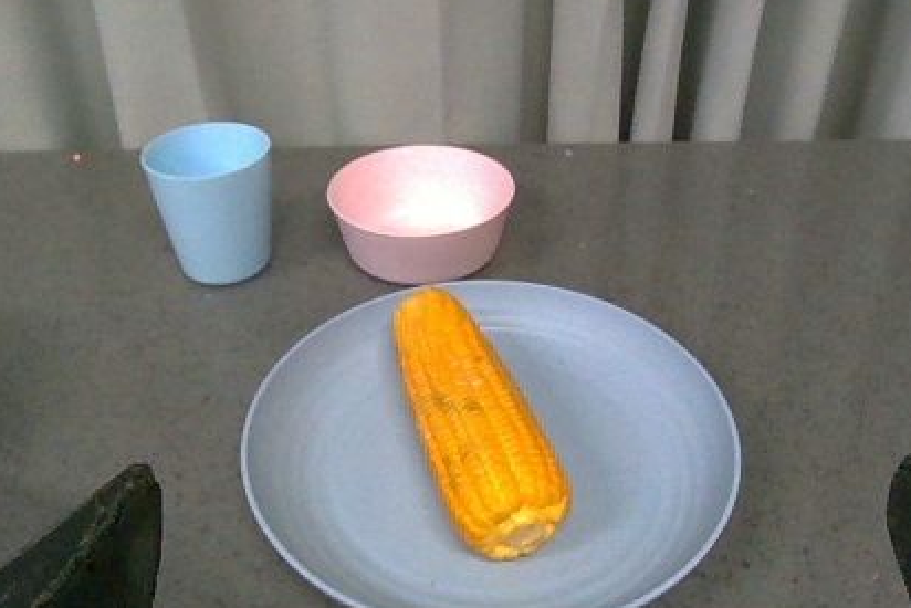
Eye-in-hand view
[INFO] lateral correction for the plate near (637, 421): Right
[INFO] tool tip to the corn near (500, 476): 10.2 in
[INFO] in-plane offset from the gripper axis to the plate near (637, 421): 3.3 in right / 8.1 in down
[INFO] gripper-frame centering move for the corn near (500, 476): 0.5 in right / 6.8 in down
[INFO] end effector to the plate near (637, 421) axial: 10.5 in
